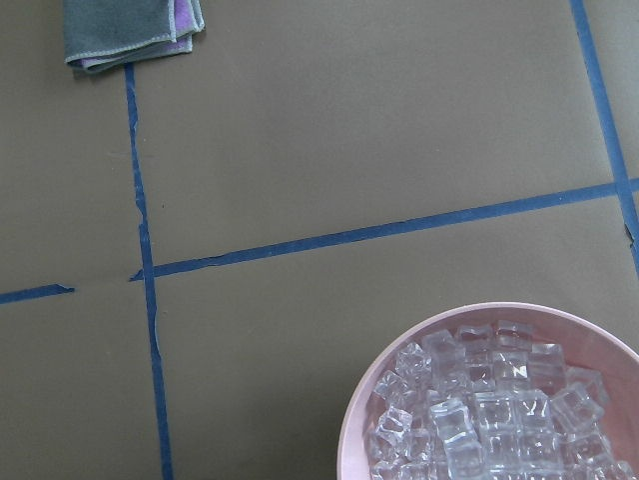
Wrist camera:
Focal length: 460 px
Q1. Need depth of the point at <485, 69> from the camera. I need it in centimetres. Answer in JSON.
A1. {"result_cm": 39.3}

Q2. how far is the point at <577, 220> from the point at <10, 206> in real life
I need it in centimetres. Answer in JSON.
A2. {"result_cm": 51.6}

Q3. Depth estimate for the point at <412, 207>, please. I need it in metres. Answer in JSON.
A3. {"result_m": 0.389}

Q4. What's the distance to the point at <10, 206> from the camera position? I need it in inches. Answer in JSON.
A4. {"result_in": 17.8}

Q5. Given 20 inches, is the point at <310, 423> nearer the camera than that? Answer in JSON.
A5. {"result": true}

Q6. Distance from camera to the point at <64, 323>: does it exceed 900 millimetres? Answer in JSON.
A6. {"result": false}

